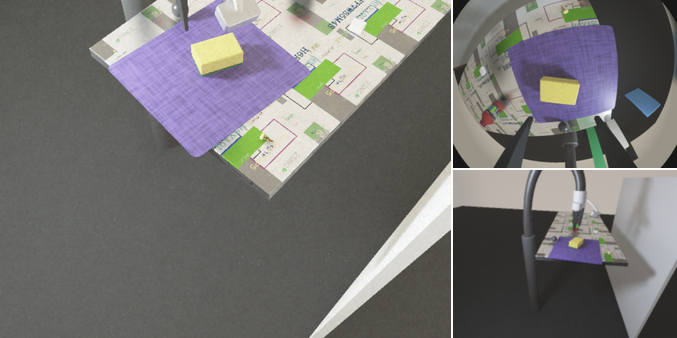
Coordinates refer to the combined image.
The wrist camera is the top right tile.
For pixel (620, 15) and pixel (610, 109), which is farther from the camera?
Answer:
Pixel (620, 15)
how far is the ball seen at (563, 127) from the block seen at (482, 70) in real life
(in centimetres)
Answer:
37.8 cm
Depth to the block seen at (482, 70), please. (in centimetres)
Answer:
18.4 cm
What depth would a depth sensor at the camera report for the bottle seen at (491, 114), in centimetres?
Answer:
19.3 cm
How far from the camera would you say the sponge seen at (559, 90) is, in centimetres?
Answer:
18.7 cm
